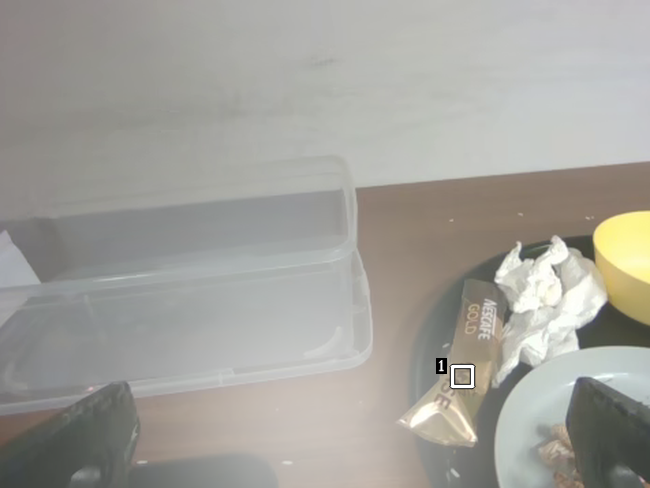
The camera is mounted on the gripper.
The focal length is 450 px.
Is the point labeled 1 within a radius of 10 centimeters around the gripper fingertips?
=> Nope.
